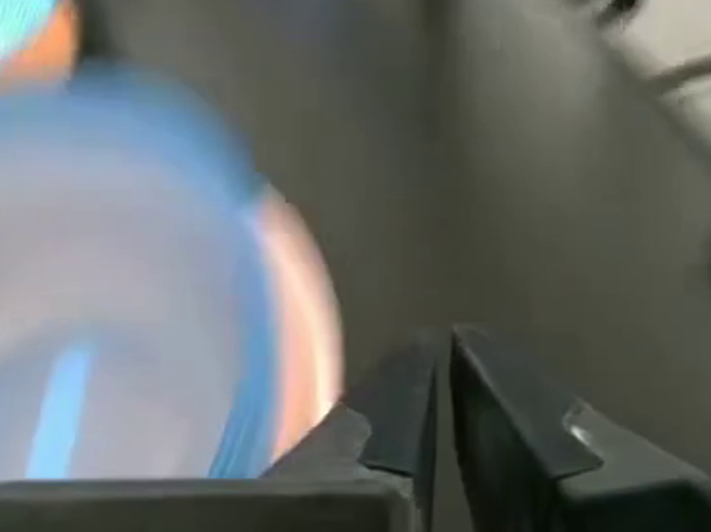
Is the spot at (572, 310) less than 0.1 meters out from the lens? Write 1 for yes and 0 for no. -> 0
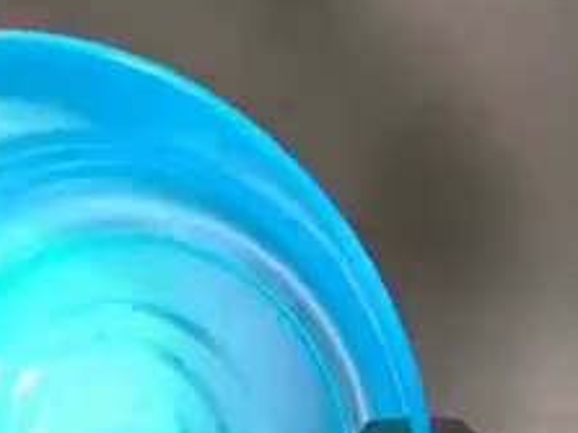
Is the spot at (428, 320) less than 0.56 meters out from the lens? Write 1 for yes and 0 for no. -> 1
